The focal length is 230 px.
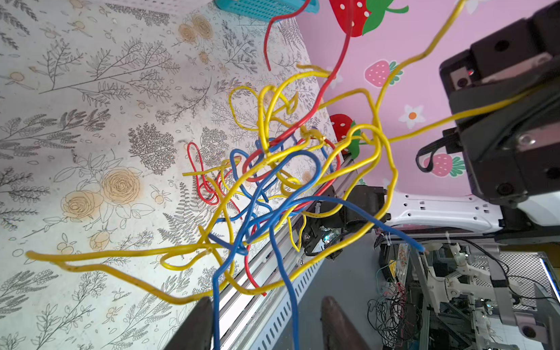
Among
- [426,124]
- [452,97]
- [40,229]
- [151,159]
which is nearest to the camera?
[452,97]

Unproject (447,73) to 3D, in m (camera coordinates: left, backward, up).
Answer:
(-0.125, -0.178, 0.071)

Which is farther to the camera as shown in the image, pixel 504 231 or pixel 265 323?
pixel 504 231

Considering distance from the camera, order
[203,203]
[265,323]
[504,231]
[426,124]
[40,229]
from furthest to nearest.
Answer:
1. [426,124]
2. [504,231]
3. [265,323]
4. [203,203]
5. [40,229]

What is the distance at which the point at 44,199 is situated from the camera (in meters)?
0.199

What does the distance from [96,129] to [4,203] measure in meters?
0.098

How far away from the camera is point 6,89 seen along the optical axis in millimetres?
193

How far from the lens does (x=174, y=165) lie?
0.986 ft

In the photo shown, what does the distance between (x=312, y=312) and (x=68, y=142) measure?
476 millimetres

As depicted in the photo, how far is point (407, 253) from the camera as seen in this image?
3.432ft

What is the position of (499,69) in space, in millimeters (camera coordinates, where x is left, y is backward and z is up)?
(-146, -161, 66)

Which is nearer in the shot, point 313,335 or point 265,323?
point 265,323

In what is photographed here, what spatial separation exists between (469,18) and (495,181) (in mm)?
573

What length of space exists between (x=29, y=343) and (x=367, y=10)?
32.67 inches

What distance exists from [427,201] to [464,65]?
332mm

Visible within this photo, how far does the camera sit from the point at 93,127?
23.8 centimetres

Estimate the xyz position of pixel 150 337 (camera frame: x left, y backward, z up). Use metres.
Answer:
(0.144, -0.243, -0.169)

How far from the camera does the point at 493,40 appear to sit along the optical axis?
6.39 inches

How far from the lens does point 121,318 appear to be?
22.6cm

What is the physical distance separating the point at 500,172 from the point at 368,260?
0.638 meters

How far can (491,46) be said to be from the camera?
6.42 inches

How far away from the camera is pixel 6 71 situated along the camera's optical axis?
19.6cm

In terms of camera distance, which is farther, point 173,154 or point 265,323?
point 265,323
